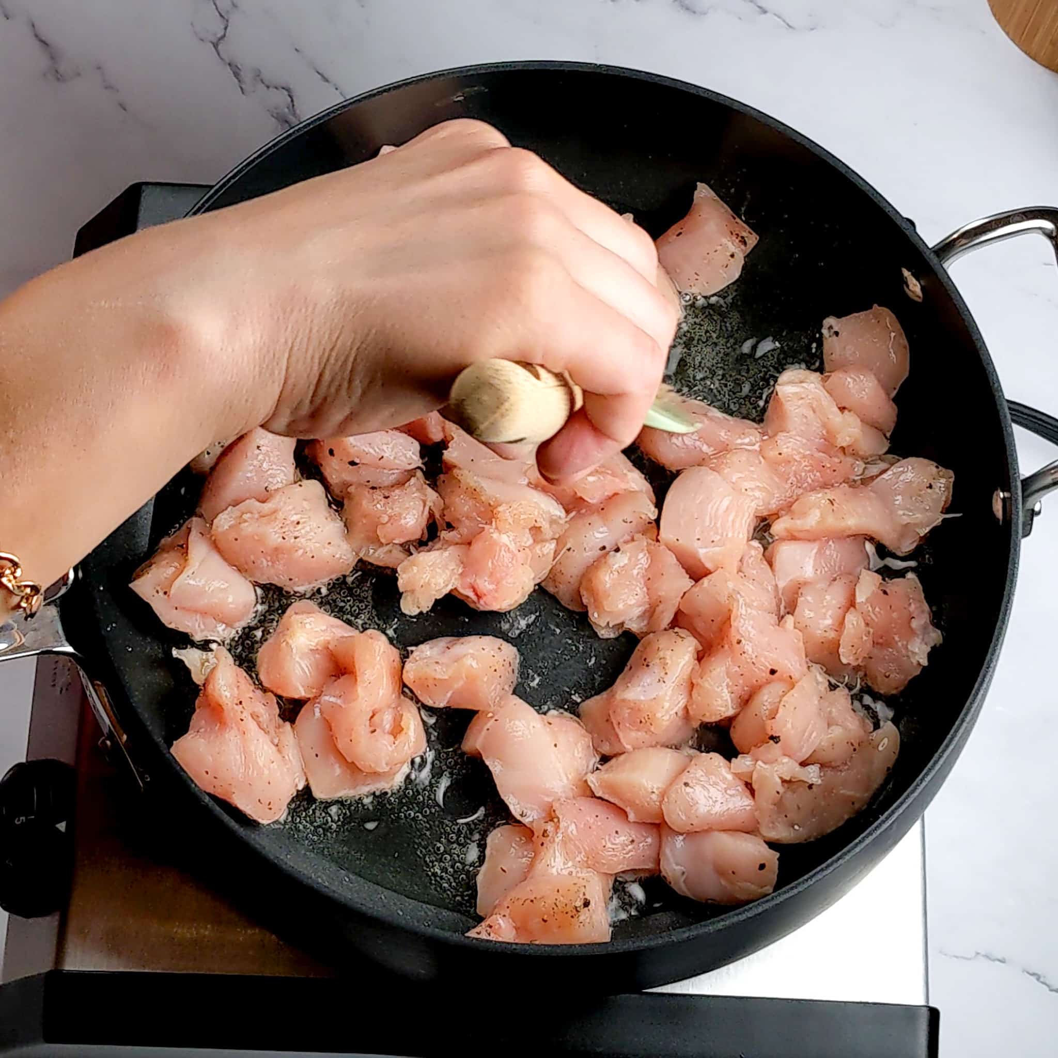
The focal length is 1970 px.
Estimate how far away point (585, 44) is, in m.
0.81
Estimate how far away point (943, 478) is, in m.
0.65
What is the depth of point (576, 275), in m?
0.51
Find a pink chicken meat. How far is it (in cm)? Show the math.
Location: (240, 745)
Endpoints: (215, 650), (274, 821)
Size in the image = sqrt((274 - 215)**2 + (821 - 650)**2) = 181 px
Real size ~ 5.5 cm
Distance = focal length * real size / size in the image = 1970 * 5.5 / 181 = 59.9 cm
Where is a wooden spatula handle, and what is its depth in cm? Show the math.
Location: (512, 401)
Endpoints: (449, 400), (583, 402)
Size in the image = sqrt((583 - 449)**2 + (402 - 400)**2) = 134 px
Real size ~ 3.5 cm
Distance = focal length * real size / size in the image = 1970 * 3.5 / 134 = 51.5 cm
